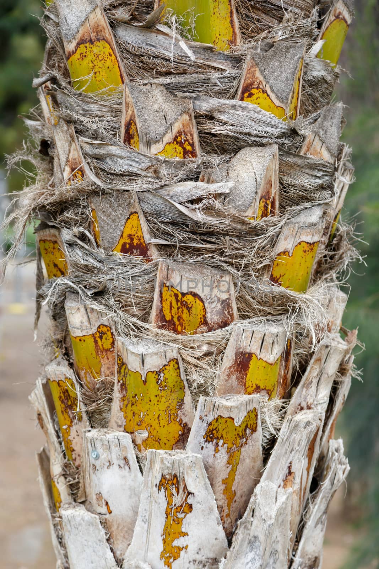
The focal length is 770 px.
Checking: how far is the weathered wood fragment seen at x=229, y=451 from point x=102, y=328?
195 millimeters.

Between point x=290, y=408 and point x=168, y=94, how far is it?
384 millimeters.

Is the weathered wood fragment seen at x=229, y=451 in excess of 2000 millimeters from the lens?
No.

